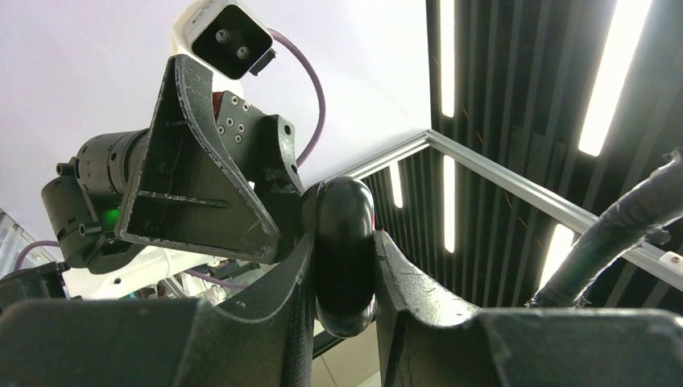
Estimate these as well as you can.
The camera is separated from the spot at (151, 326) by 3.2 cm.
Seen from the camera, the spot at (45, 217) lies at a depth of 64.6 cm.
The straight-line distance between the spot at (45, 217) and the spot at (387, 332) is 79.9 cm.
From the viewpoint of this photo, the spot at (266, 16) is 64.5 cm away.
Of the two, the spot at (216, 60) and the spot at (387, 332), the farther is the spot at (216, 60).
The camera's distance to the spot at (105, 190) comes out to 24.4 cm.
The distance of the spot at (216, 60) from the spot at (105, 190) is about 12.1 cm.
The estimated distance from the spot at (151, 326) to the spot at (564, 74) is 215.4 cm.
